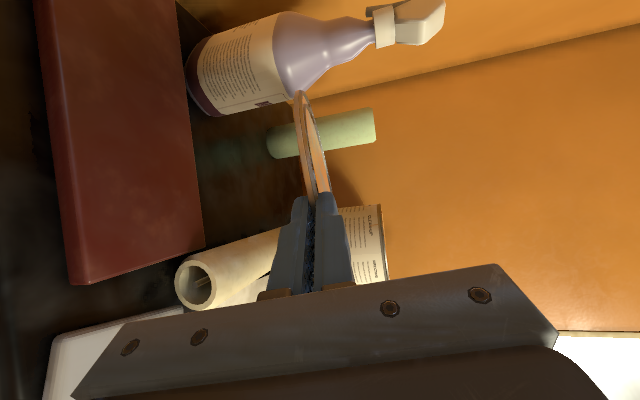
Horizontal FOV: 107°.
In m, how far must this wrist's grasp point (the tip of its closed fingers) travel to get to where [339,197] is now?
0.515

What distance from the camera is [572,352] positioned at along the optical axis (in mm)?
1836

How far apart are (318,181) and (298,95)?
6.2 cm

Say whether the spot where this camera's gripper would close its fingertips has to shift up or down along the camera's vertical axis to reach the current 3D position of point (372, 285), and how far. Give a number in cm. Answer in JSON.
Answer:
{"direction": "down", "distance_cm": 1.9}

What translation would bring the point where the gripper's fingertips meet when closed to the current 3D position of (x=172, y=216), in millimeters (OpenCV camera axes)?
(-129, 10, 59)

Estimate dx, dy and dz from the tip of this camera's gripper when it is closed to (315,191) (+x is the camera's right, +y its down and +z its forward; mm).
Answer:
(0, -10, -13)

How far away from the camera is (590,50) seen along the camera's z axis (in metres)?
0.517

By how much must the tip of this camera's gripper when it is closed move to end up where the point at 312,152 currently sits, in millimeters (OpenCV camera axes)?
(-3, -40, 25)

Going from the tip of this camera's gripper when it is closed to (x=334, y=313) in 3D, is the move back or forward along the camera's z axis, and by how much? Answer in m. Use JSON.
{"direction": "back", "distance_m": 0.094}

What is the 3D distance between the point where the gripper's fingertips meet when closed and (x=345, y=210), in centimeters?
36.2

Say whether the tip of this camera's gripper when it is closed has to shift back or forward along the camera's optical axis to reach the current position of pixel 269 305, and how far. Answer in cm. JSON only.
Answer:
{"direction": "back", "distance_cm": 8.7}

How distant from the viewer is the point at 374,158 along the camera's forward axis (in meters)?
0.638

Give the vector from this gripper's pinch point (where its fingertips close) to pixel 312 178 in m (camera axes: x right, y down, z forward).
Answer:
(-0.002, -0.017, -0.014)

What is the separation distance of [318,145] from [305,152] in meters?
0.115

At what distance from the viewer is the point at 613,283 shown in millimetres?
523

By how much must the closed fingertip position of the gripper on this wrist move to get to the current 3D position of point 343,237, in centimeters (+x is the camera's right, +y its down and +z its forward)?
(1.3, 1.2, -4.8)

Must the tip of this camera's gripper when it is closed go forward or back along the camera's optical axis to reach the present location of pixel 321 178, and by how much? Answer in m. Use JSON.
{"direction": "forward", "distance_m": 0.054}

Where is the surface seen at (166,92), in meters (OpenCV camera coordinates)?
(-0.142, -0.100, 0.223)

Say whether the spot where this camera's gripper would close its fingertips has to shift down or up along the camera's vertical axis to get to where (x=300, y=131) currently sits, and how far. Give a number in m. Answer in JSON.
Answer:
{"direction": "up", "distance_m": 0.046}

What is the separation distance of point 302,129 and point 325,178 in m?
0.111
